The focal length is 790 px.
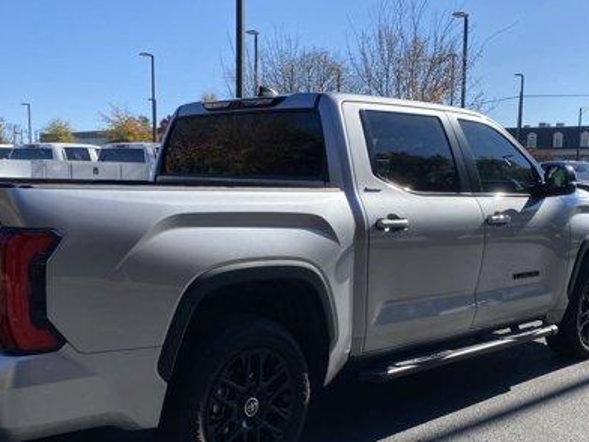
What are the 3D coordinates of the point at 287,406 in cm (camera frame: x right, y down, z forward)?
(-3, 93, 392)

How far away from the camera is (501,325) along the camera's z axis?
5.37 m

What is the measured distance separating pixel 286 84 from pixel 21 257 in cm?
1725

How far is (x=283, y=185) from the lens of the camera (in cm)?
435

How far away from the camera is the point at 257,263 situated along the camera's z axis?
3567 mm

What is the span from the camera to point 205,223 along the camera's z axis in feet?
11.1

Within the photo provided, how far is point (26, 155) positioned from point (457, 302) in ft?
59.1

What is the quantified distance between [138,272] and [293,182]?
1498mm

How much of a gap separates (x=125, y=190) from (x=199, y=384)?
931mm

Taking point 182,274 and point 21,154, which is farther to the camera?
point 21,154

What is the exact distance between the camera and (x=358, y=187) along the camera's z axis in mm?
4261

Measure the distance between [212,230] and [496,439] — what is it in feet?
7.48

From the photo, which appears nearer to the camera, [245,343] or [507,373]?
[245,343]

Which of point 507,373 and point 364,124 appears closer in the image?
point 364,124

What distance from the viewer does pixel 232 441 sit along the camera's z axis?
3681 millimetres

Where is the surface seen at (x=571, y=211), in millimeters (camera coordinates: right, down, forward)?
(2025, -67, 5908)

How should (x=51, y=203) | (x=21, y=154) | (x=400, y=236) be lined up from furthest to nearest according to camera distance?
(x=21, y=154) → (x=400, y=236) → (x=51, y=203)

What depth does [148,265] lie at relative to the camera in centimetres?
315

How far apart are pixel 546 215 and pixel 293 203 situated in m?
2.53

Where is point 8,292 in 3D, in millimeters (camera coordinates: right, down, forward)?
(-1050, 261, 2827)

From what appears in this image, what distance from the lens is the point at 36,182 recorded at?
3479 mm

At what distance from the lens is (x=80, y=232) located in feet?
9.65

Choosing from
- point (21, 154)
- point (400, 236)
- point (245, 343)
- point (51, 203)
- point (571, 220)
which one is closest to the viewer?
point (51, 203)
